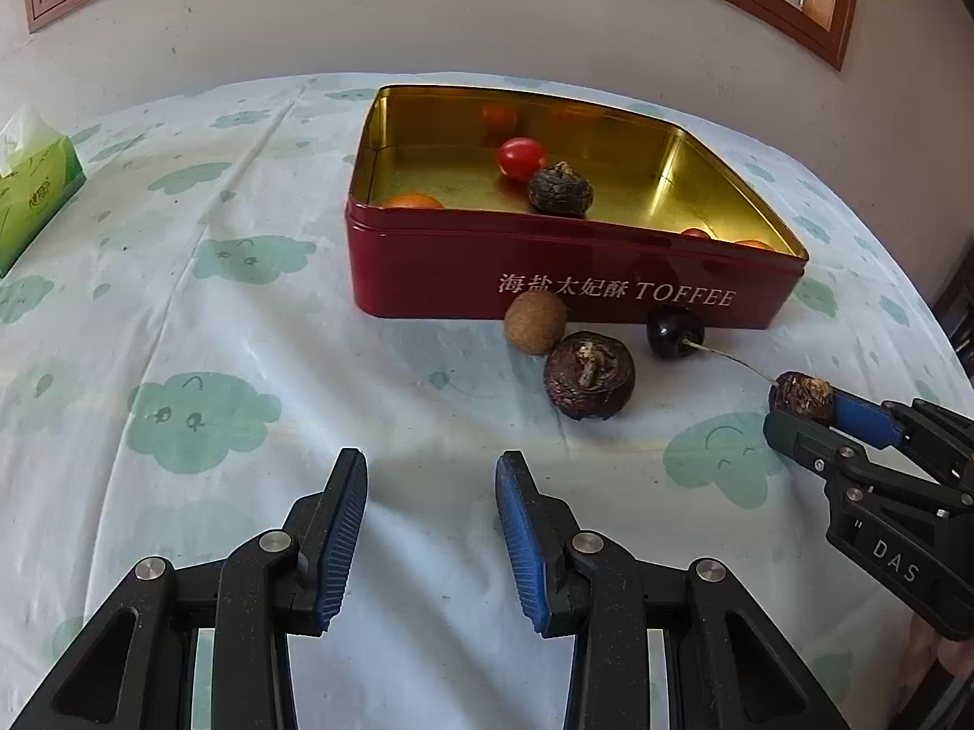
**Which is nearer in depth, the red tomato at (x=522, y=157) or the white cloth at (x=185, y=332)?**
The white cloth, it seems.

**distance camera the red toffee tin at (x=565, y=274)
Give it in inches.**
About 6.3 inches from the camera.

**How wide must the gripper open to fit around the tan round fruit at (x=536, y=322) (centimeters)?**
I'd put it at 2.3 centimeters.

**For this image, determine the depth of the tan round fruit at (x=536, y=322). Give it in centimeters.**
Roughly 15.3 centimeters from the viewpoint.

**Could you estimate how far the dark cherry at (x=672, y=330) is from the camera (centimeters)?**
Somewhere near 15.8 centimeters.

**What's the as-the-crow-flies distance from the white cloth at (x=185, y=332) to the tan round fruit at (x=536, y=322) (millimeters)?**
I'd say 148 millimeters.

